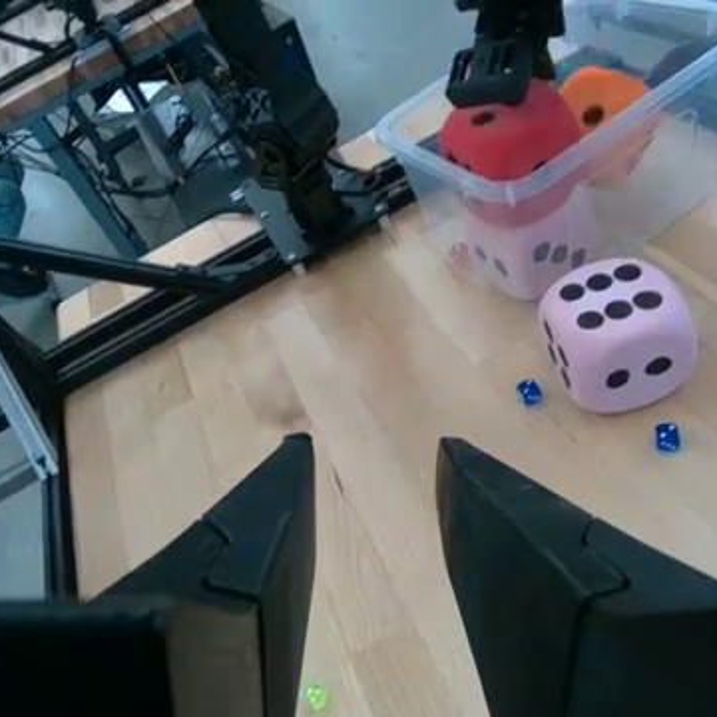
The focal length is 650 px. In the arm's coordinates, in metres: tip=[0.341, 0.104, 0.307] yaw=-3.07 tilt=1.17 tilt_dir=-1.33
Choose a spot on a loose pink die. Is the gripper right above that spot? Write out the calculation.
Loose pink die: at (618, 333)
Spot straight below the gripper: below the image
Gap right in the image: about 0.092 m
Gap up in the image: about 0.236 m
Image right, in the arm's axes = (cos(yaw), sin(yaw)) = (cos(-3.07), sin(-3.07)) = (-0.997, -0.072)
Image up, in the arm's axes = (-sin(yaw), cos(yaw)) = (0.072, -0.997)
Move = gap right * image right + gap up * image up = 0.092 * (-0.997, -0.072) + 0.236 * (0.072, -0.997) = (-0.075, -0.242) m
New position = tip + move = (0.341, 0.104) + (-0.075, -0.242) = (0.266, -0.138) m
Length of the move = sqrt((-0.075)^2 + (-0.242)^2) = 0.253 m
Lined up (within 0.02 m)? 0.253 >= 0.02, so no
